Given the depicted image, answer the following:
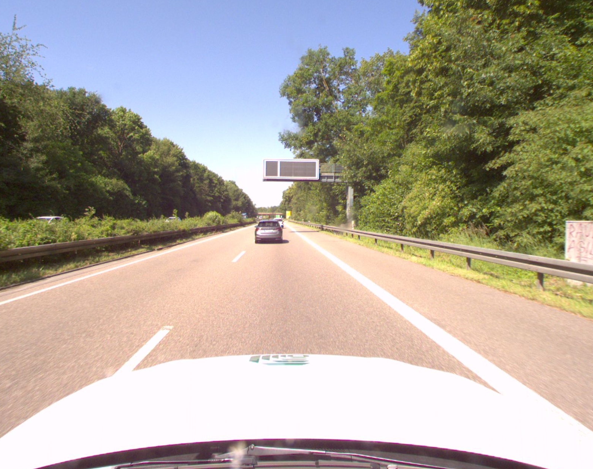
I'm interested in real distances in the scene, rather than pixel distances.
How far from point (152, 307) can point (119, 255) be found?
941 cm

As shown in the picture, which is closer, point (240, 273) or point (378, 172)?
point (240, 273)

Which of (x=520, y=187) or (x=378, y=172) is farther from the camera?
(x=378, y=172)

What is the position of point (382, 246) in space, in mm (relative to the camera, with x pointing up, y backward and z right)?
(-553, -17884, 4015)

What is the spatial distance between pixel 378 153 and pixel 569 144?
1832cm

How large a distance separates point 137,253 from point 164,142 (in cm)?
6505

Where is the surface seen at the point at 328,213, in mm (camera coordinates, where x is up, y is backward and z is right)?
(2990, -51969, 4291)

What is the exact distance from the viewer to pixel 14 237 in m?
9.65

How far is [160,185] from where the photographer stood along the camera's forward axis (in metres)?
74.6

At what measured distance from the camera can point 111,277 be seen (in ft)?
30.7

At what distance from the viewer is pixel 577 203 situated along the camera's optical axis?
9128mm

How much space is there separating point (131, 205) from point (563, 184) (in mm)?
58205

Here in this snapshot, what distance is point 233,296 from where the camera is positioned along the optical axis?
23.3 feet

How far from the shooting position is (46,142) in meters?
33.6

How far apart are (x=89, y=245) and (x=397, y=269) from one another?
10.5m

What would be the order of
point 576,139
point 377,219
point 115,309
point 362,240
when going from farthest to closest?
1. point 377,219
2. point 362,240
3. point 576,139
4. point 115,309

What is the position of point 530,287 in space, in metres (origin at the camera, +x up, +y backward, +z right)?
(-1.02, -7.63, 4.59)

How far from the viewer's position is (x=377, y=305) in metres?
6.41

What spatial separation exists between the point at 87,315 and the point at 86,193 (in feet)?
147

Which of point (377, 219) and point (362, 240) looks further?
point (377, 219)

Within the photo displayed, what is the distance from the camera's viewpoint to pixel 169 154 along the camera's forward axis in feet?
245

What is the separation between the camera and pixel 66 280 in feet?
29.4

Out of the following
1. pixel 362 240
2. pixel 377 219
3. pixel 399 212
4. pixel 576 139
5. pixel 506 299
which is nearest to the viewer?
pixel 506 299
